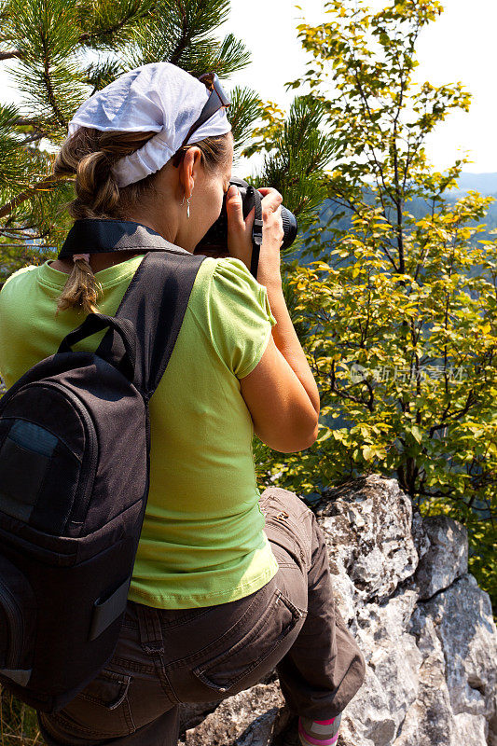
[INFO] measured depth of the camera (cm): 111.1
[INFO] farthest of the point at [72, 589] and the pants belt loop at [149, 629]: pants belt loop at [149, 629]
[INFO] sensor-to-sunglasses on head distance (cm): 100.0
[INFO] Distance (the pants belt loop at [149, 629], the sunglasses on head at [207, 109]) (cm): 66.7
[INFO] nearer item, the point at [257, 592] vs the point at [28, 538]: point at [28, 538]
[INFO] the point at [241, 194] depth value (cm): 111.3
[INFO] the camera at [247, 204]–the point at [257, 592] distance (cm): 54.0
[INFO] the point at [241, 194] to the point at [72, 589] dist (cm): 59.3
